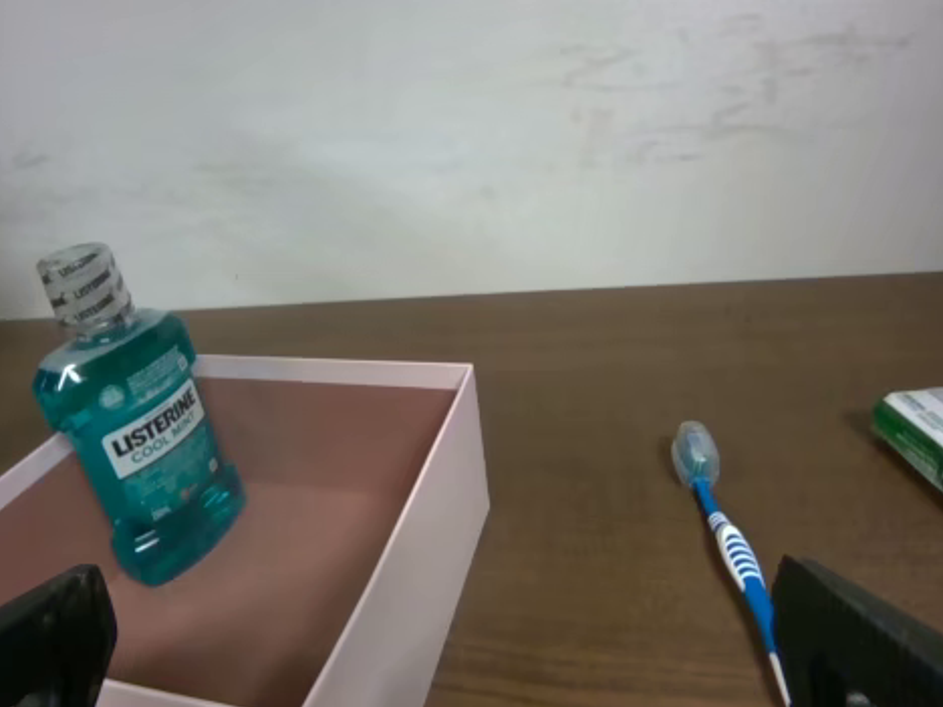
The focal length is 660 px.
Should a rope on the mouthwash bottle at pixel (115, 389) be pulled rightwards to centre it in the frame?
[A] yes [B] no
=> A
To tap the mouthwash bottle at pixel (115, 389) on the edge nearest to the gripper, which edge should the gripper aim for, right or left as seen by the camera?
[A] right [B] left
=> A
